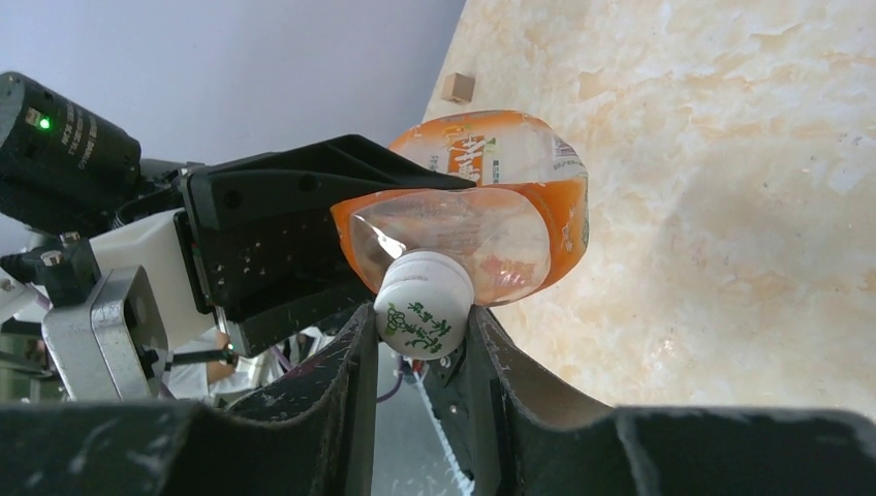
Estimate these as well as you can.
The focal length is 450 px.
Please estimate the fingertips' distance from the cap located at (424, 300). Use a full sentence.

The cap located at (424, 300) lies roughly 0.009 meters from the fingertips.

